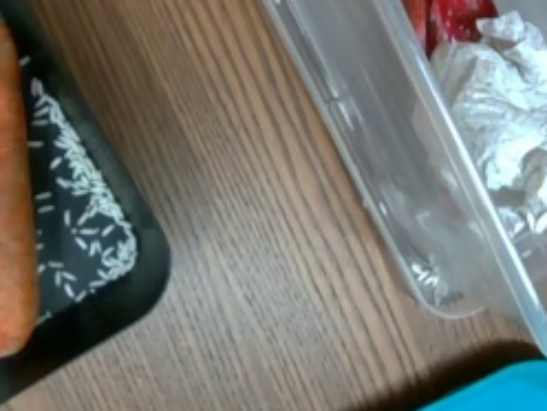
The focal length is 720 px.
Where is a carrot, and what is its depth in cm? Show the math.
Position in the image: (3, 283)
Edge pixels: (1, 23), (1, 354)
Span in the image = 354 - 23 = 331 px
Real span: about 12.5 cm
Depth = focal length * real span / span in the image = 720 * 12.5 / 331 = 27.2 cm
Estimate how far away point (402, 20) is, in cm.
21.3
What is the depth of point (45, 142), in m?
0.290
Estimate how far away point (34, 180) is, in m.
0.291
